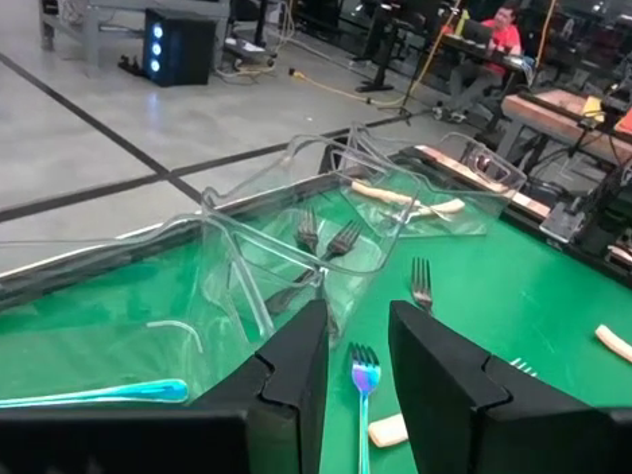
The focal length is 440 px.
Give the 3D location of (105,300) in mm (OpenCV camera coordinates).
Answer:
(-187, 57, 386)

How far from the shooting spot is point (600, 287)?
64.3 centimetres

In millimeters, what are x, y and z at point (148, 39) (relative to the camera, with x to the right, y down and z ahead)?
(-1153, -1361, 3017)

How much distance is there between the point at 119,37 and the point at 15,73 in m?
0.725

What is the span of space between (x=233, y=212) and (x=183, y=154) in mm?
2019

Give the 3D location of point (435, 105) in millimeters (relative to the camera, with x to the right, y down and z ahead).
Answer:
(1216, -1331, 4431)

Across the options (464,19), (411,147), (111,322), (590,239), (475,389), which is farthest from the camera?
(464,19)

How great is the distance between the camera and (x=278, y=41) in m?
4.804

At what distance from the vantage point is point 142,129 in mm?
2516

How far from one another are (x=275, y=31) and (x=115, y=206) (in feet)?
12.130

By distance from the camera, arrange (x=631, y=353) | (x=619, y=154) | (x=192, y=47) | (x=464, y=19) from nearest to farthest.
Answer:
(x=631, y=353)
(x=619, y=154)
(x=192, y=47)
(x=464, y=19)

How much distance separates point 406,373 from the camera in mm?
87

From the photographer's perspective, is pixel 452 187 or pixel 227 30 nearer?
pixel 452 187

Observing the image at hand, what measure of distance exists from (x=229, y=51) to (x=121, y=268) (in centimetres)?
385.8

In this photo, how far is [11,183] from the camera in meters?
1.818

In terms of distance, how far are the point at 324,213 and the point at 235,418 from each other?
582 mm

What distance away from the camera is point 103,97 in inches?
108.21

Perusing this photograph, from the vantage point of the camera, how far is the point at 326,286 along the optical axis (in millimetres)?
473

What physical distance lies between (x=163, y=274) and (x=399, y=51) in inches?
193.16

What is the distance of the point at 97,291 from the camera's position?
392 mm

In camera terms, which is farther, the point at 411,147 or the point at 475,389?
the point at 411,147

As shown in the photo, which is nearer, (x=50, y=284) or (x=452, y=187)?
(x=50, y=284)

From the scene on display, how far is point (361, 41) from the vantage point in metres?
5.167
